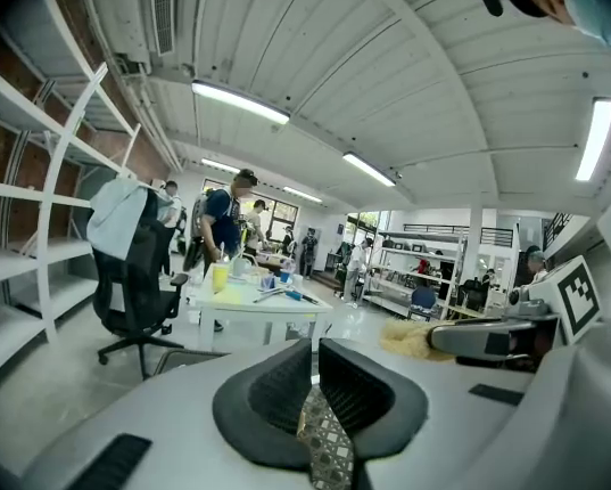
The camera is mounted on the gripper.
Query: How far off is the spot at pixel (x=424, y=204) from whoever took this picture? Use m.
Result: 3.525m
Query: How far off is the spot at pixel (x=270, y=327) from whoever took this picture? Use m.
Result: 1.430m
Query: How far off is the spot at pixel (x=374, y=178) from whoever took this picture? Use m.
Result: 3.466m
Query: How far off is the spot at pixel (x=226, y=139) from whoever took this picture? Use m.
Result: 3.179m
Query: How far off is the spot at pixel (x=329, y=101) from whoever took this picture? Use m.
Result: 1.853m
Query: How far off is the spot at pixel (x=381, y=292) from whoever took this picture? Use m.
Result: 3.815m
